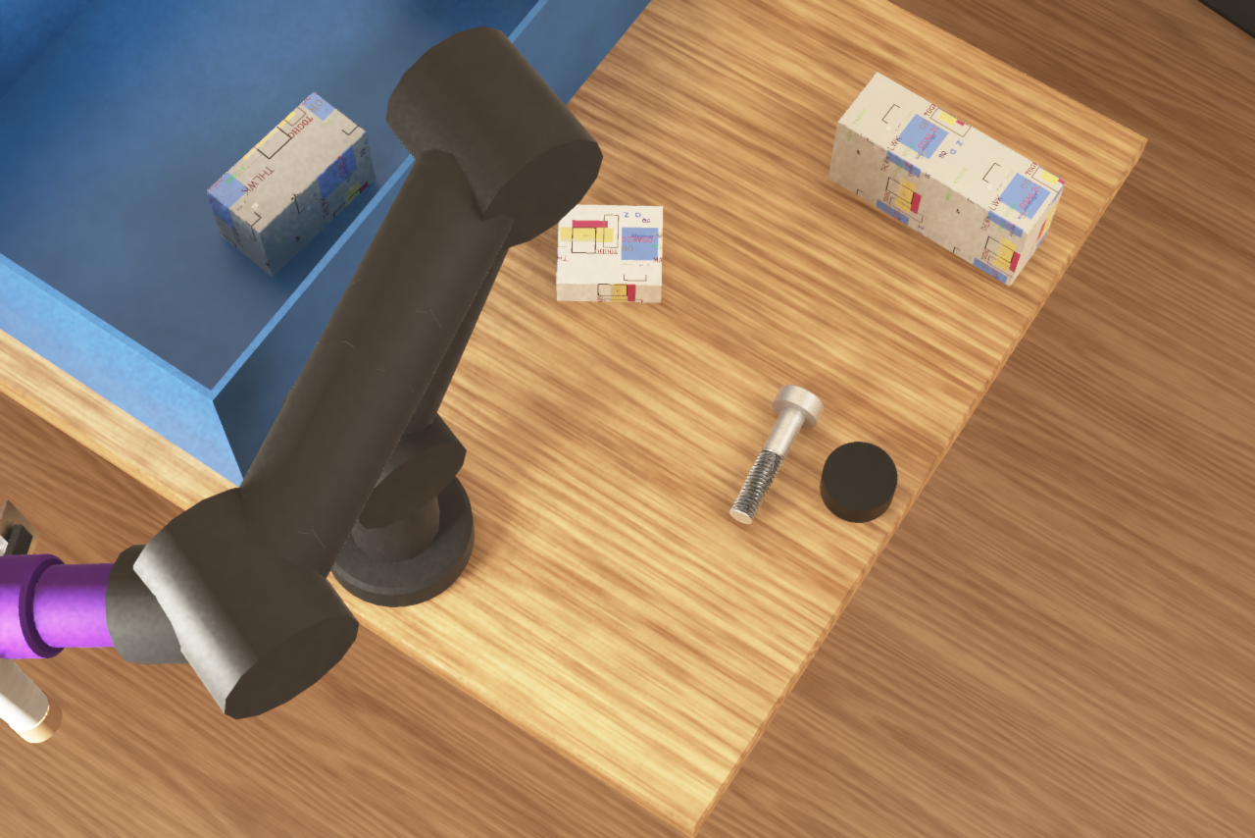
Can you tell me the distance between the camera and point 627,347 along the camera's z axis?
1.76 m

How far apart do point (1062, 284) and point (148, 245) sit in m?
1.29

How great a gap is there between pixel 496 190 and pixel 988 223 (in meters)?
0.60

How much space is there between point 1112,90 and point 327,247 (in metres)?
1.36

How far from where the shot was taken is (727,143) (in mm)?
1839

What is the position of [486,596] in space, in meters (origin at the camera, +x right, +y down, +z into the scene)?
(-0.107, 0.134, 1.671)

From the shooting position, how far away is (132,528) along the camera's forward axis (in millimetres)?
2558

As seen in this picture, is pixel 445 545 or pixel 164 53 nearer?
pixel 445 545

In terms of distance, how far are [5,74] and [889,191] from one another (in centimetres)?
74.1

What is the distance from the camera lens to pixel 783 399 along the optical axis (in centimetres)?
170.2

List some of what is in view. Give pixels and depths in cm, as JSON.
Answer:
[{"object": "cylinder", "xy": [858, 482], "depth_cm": 168.4}]

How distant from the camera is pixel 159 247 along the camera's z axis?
1792mm

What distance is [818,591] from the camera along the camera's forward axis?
65.91 inches

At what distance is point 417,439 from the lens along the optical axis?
57.79 inches

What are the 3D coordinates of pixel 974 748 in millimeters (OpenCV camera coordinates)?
(386, 366, 2452)

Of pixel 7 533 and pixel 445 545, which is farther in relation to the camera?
pixel 445 545

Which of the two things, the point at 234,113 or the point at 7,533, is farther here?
the point at 234,113

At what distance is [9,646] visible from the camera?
126.6cm
